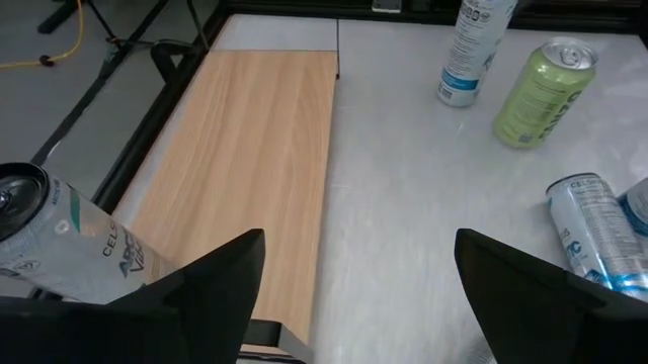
Considering only straight-line distance, is the silver can @ (609, 261) within 50 centimeters of the gripper's fingertips?
1: No 2: Yes
-> 2: Yes
From what you can see on screen, is the silver can @ (609, 261) up or down from the green can @ (557, 75)?
1: down 2: up
-> 1: down
Which lateral direction in the image, right or left, should the green can @ (557, 75) be shifted to align with the gripper?
1: left 2: right
-> 1: left
If the gripper moves 30 centimeters straight forward, do its fingertips undershoot the position level with the green can @ (557, 75)?
1: No 2: Yes
-> 1: No
